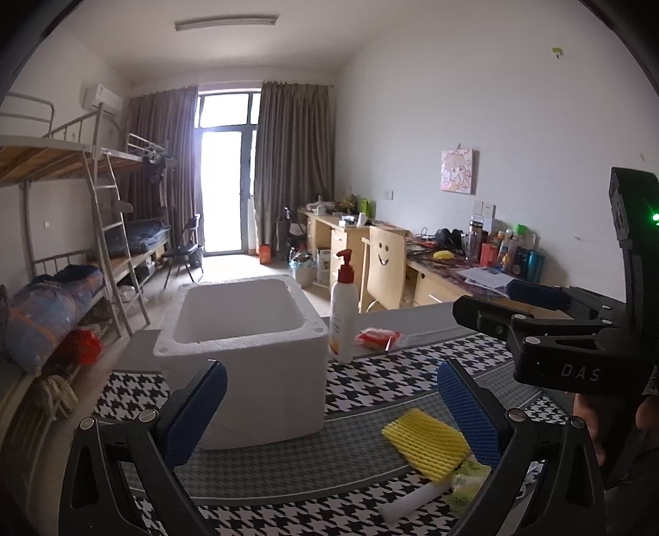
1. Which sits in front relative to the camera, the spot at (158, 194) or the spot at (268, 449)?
It looks like the spot at (268, 449) is nearer.
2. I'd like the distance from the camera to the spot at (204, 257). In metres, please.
It's 3.52 metres away.
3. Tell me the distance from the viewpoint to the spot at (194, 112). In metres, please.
The depth is 2.58 metres.
